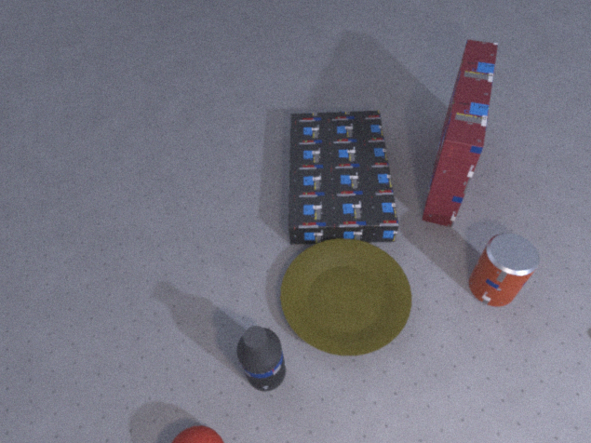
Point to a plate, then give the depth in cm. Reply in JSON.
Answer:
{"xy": [345, 297], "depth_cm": 72.6}

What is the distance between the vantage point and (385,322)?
689 mm

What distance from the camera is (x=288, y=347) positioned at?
0.68 metres

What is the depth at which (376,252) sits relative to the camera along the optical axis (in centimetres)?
75.6

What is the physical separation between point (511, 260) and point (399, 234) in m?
0.21

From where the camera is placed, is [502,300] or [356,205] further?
[356,205]

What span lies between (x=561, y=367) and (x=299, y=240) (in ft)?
1.48

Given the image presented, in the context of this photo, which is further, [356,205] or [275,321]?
[356,205]

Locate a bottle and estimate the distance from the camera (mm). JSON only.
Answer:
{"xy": [261, 358], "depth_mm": 566}

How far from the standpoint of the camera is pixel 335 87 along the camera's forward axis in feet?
3.53

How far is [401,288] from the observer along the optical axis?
2.346 feet

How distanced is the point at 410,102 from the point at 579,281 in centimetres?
52.3

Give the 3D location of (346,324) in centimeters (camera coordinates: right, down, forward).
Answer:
(8.2, 16.5, 69.8)

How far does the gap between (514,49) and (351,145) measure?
599 mm

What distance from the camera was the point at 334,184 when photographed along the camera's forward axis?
814mm

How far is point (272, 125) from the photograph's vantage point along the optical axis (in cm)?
100.4

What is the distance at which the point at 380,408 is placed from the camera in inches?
24.52

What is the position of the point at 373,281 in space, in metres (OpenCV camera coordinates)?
(0.133, 0.102, 0.741)

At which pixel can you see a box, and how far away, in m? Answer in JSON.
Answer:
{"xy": [462, 133], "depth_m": 0.664}

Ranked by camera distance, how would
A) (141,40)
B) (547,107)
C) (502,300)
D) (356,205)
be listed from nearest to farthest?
(502,300), (356,205), (547,107), (141,40)
